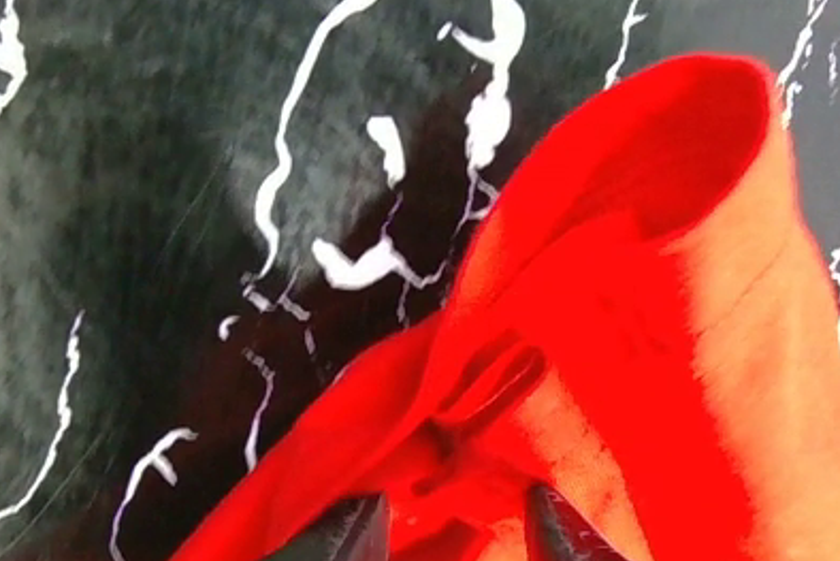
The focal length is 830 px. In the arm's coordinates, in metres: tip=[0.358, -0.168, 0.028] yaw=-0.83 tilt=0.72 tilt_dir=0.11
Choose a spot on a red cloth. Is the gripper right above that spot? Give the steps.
Red cloth: pixel (649, 412)
Where the gripper would land: (454, 511)
Gap right in the image ~ 0.027 m
Gap up in the image ~ 0.020 m
Image right, in the arm's axes = (cos(yaw), sin(yaw)) = (cos(-0.83), sin(-0.83)) = (0.675, -0.738)
Image up, in the arm's axes = (-sin(yaw), cos(yaw)) = (0.738, 0.675)
Move = gap right * image right + gap up * image up = 0.027 * (0.675, -0.738) + 0.020 * (0.738, 0.675) = (0.033, -0.006) m
Target = tip + move = (0.358, -0.168) + (0.033, -0.006) = (0.391, -0.174) m
Distance to move = sqrt(0.033**2 + (-0.006)**2) = 0.034 m
Lined up (within 0.02 m)? 0.034 >= 0.02, so no
